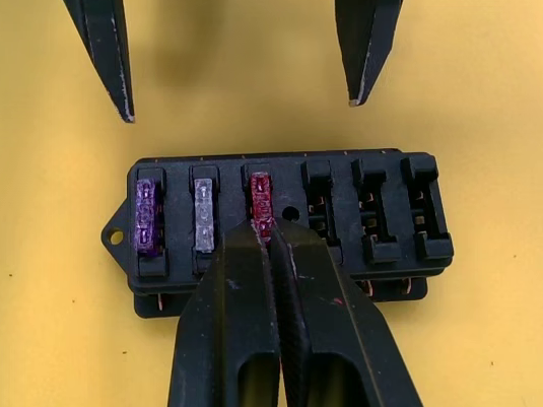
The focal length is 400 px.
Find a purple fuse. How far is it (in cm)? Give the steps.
Position in the image: (145, 232)
Edge pixels: (147, 179), (147, 255)
Size in pixels = 255 - 179 = 76 px
Real size ≈ 2.1 cm
Distance = focal length × real size / size in pixels = 400 × 2.1 / 76 = 11.1 cm
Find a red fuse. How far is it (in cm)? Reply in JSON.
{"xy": [261, 180], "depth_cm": 11.1}
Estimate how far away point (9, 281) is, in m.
0.127
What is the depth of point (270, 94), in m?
0.151
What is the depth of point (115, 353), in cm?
12.4
